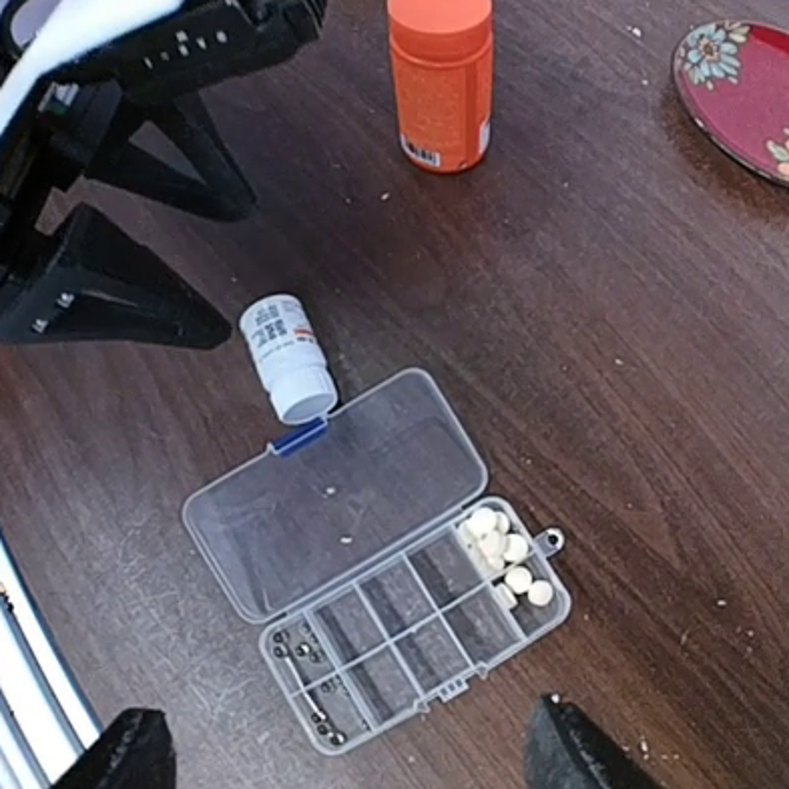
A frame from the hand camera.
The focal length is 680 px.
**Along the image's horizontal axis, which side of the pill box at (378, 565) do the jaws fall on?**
left

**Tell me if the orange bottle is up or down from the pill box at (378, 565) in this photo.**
up

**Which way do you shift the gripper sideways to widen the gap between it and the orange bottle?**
left

